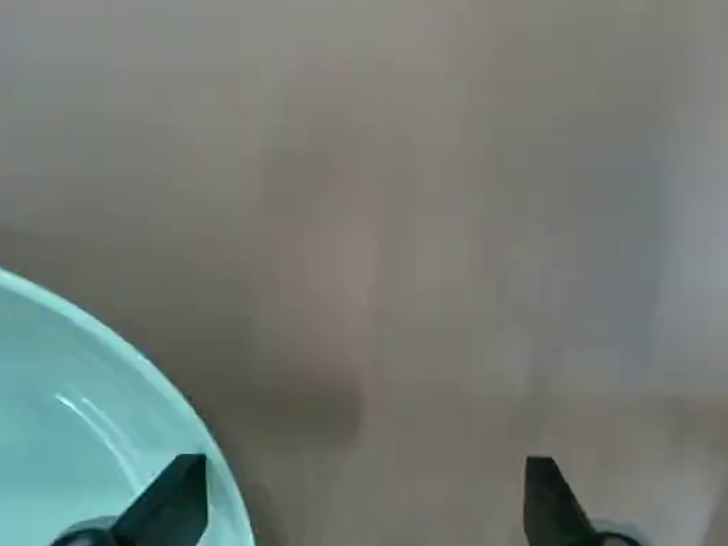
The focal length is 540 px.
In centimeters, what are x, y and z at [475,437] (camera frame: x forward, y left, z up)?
(17.9, -3.8, -5.6)

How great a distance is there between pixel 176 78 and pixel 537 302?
13.1 centimetres

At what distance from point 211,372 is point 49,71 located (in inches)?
3.46

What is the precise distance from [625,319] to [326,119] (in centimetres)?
12.8

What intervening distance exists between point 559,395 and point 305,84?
0.134m

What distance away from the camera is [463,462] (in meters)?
0.179

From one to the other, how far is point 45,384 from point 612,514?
0.195 m

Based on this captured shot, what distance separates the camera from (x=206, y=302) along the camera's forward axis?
155mm

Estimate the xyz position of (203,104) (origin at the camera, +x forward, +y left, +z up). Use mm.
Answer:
(153, 44, 46)

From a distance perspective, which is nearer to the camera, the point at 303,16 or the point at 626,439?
the point at 303,16

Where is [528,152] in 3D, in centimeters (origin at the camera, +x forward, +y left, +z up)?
(18.0, -5.5, 4.0)

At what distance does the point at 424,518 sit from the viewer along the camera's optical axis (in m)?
0.176

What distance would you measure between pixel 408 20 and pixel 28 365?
144 millimetres

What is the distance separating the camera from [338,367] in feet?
0.545

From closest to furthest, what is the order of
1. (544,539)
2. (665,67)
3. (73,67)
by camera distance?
(544,539) → (73,67) → (665,67)

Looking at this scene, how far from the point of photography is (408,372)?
0.564ft

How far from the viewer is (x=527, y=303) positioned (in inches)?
7.18

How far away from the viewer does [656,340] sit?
0.198m

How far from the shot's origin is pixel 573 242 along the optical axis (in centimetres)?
18.6

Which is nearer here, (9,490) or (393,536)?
(9,490)

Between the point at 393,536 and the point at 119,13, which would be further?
the point at 393,536

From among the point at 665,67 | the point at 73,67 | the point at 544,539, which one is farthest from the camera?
the point at 665,67

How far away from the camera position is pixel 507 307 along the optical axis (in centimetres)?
18.0
